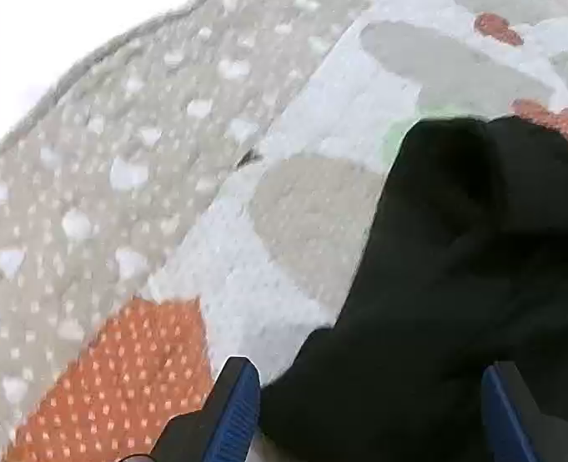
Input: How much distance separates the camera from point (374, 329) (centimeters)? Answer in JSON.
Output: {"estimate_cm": 15.6}
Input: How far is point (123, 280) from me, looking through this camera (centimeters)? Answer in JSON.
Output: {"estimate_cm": 18.4}
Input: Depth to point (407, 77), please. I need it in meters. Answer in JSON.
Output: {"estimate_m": 0.310}
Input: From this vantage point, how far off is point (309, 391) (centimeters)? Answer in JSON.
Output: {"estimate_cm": 14.2}
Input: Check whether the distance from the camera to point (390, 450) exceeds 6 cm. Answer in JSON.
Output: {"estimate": true}
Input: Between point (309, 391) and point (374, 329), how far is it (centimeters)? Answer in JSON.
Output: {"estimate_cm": 3.0}
